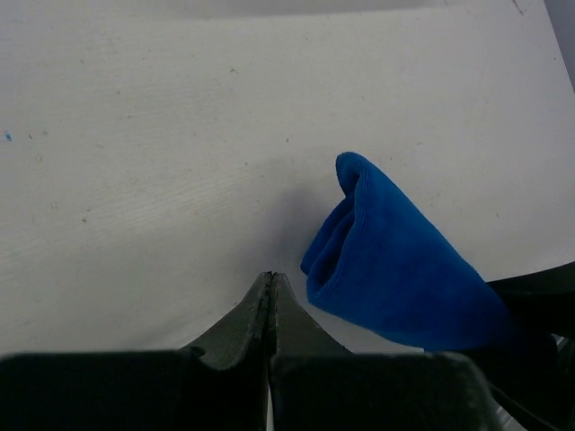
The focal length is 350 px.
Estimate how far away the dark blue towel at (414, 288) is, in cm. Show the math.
Real span ≈ 6.3 cm
Edge pixels: (372, 331), (454, 248)
Apparent span = √((454 − 372)² + (331 − 248)²) = 117 px
Depth = focal length × real span / apparent span = 350 × 6.3 / 117 = 18.8 cm
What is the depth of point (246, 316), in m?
0.10
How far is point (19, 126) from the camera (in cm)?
20.8
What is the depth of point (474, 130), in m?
0.42
